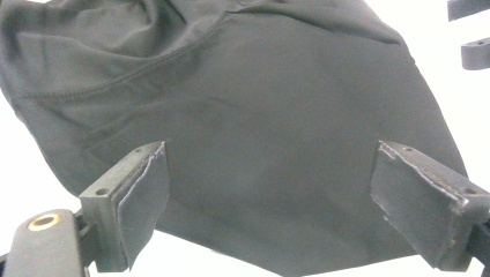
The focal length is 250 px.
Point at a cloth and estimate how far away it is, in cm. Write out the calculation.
Pixel: (277, 127)
Edges: (35, 138), (452, 138)
Size in the image = 452 - 35 = 417 px
True size ~ 28.1 cm
Depth = focal length * true size / size in the image = 250 * 28.1 / 417 = 16.8 cm
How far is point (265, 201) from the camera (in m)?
0.14
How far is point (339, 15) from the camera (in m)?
0.23
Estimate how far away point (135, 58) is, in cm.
19.8
